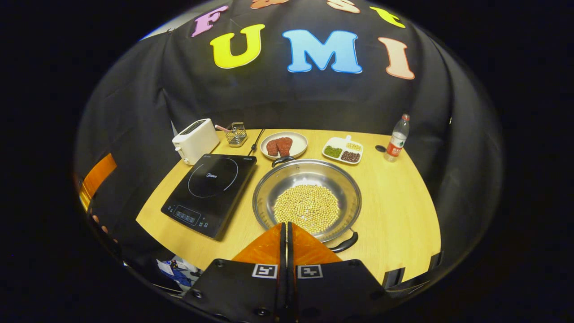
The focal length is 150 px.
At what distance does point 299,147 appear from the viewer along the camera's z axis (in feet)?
2.063

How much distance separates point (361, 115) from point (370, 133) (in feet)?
0.433

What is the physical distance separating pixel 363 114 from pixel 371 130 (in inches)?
4.76

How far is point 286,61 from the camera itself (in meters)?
0.505

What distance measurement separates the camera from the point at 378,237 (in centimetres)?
27.6

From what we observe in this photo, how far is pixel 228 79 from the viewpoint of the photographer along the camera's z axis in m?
0.593

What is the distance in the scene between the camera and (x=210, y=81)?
23.66 inches

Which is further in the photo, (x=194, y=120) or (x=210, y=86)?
(x=194, y=120)

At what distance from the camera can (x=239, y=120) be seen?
30.93 inches

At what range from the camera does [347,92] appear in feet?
1.878

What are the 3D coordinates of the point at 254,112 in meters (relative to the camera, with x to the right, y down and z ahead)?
(-0.188, -0.332, 0.736)

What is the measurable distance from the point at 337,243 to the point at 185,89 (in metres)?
1.171

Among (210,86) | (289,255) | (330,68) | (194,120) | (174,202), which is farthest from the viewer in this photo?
(194,120)

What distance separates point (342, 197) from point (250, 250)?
0.348 meters

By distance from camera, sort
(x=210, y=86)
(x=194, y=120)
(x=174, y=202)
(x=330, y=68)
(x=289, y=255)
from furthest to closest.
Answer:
(x=194, y=120) > (x=210, y=86) > (x=330, y=68) > (x=174, y=202) > (x=289, y=255)

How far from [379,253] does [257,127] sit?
0.865 metres

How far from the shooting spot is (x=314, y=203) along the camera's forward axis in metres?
0.394

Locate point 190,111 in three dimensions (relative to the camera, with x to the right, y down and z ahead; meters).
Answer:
(-0.674, -0.417, 0.762)

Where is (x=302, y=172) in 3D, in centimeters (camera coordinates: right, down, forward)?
(4.4, 2.9, 46.0)

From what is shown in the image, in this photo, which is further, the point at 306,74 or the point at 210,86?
the point at 210,86

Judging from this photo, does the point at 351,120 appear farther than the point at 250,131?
No

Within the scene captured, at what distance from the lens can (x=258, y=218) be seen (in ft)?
1.000

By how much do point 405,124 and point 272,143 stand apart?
1.863 feet
